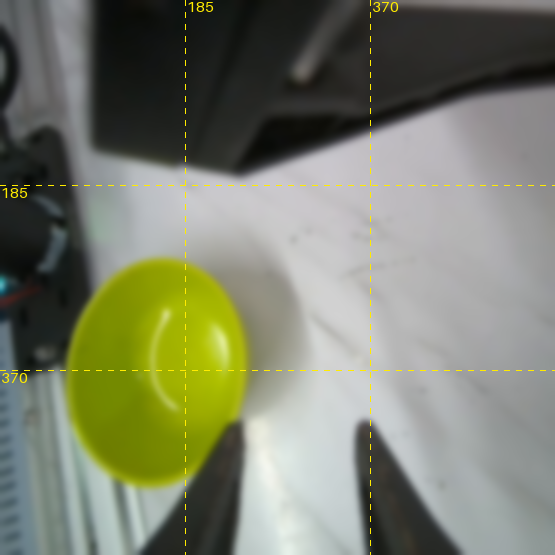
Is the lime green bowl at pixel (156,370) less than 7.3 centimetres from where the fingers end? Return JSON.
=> {"answer": false}
